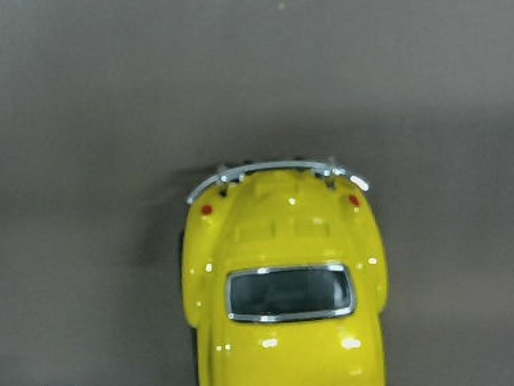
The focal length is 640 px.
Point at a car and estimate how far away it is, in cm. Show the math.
Pixel: (285, 327)
Opposite edges: (195, 336), (382, 332)
Size in pixels = √((382 − 195)² + (336 − 332)²) = 187 px
True size ≈ 4.0 cm
Distance = focal length × true size ÷ size in pixels = 640 × 4.0 ÷ 187 = 13.7 cm
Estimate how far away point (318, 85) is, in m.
0.152
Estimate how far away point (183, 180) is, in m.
0.157
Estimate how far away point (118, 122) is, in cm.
15.5
